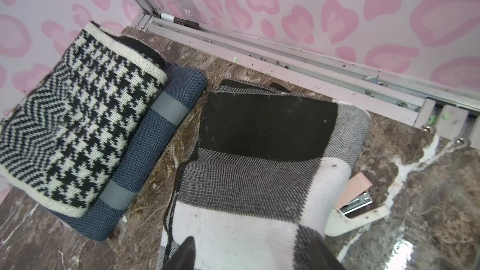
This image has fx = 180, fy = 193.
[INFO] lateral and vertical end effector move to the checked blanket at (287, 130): 29 mm right and 30 mm up
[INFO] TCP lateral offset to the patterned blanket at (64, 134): 259 mm left
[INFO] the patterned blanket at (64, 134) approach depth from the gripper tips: 167 mm
